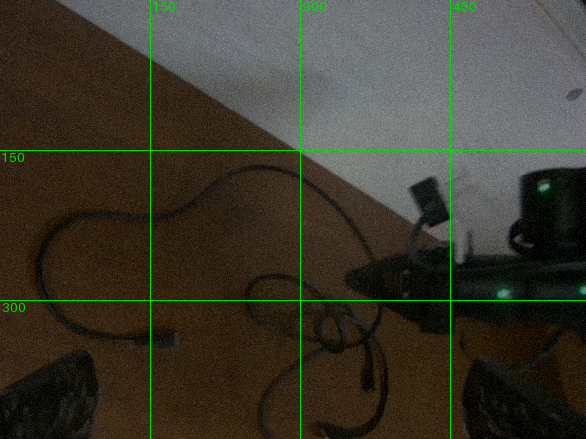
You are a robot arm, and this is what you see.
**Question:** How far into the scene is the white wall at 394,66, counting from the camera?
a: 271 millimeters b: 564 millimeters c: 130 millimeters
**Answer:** b

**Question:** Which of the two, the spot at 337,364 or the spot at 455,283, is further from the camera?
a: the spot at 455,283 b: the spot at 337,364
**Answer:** b

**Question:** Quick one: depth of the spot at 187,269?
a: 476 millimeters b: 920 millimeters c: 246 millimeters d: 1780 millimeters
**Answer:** a

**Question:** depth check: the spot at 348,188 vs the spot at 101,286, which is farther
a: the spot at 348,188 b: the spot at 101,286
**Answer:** a

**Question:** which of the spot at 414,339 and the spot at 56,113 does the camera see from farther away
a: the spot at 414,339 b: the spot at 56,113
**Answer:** a

